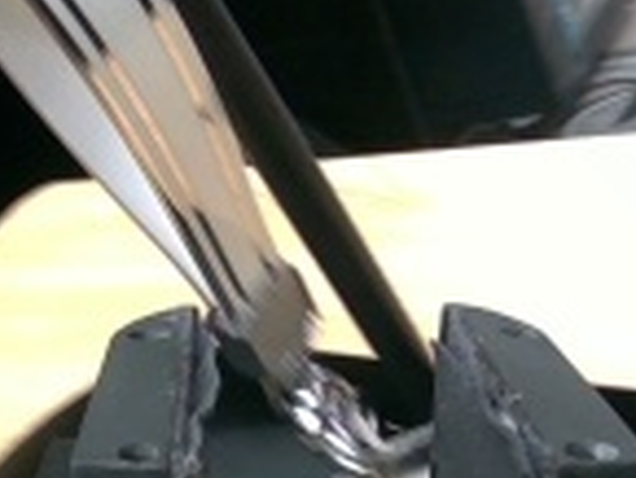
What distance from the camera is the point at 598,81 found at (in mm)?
1641

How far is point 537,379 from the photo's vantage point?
8.6 centimetres

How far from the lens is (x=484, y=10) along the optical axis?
149.5 centimetres

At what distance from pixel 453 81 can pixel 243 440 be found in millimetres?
1330

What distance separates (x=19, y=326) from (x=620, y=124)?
1.229 meters

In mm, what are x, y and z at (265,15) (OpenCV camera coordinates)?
(-87, -350, 1550)

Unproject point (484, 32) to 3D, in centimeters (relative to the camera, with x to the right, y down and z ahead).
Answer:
(24.9, -30.9, 151.2)

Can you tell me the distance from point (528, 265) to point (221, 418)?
0.114 meters

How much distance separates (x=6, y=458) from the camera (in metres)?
0.308

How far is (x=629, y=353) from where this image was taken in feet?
0.885

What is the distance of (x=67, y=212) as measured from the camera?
542mm

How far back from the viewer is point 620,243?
0.307 m

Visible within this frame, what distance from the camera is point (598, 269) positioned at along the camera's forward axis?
30.3 centimetres

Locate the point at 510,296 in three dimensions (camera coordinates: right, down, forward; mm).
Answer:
(61, 19, 312)

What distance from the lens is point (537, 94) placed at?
1545 millimetres

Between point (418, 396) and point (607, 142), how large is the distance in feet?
0.537

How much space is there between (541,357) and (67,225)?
1.526ft
